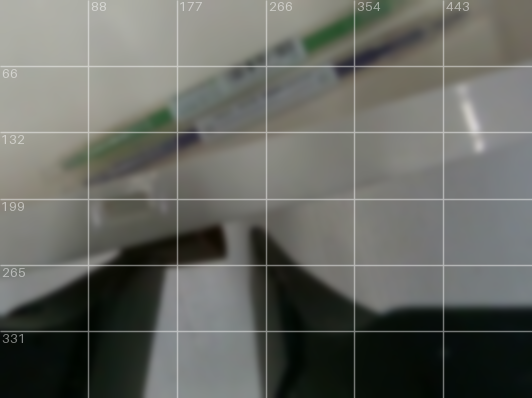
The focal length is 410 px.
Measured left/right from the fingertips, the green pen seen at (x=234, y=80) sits 1 cm to the right.
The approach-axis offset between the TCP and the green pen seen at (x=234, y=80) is 4 cm.
